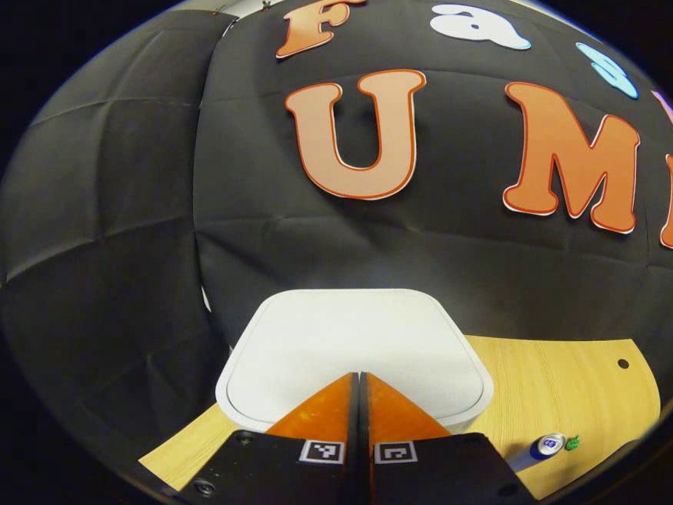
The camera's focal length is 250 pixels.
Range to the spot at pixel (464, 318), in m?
0.575 metres
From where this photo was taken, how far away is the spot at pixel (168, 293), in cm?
59.7 centimetres
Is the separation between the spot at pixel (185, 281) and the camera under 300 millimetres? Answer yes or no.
no
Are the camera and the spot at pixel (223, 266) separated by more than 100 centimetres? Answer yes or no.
no
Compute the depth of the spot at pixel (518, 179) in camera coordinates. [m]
0.378 metres
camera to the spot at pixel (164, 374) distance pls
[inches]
20.9 inches
